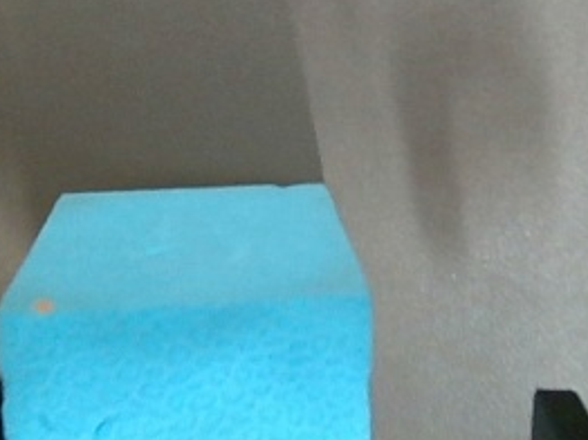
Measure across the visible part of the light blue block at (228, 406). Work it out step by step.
Actual size ≈ 5.4 cm
Edges: (6, 417), (367, 400)
Size in the image = √((367 − 6)² + (417 − 400)²) = 361 px
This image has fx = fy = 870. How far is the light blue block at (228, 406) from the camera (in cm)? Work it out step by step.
Distance from the camera = focal length × actual size ÷ size in the image = 870 × 5.4 ÷ 361 = 13.0 cm
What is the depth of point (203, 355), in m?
0.129
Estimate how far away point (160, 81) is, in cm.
19.4
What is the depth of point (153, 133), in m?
0.196
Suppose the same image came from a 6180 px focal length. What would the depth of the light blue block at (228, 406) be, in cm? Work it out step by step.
Distance from the camera = focal length × actual size ÷ size in the image = 6180 × 5.4 ÷ 361 = 92.4 cm
